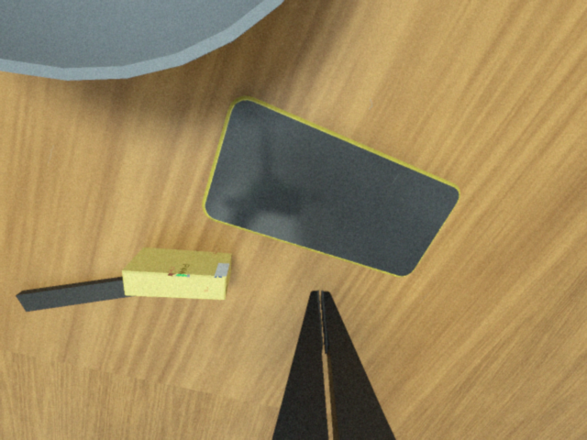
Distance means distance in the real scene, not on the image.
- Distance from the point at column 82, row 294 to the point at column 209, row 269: 3.5 inches
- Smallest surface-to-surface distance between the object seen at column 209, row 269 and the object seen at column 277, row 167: 0.8 inches
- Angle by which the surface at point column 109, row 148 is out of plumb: 90 deg
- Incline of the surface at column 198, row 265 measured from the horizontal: 90 deg
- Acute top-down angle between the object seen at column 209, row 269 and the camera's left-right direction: 8 deg
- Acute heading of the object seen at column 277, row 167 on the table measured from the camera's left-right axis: 22 deg
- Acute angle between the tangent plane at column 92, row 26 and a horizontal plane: 47 deg
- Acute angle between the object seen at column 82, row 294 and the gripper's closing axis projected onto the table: 6 deg
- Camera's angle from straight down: 23 deg
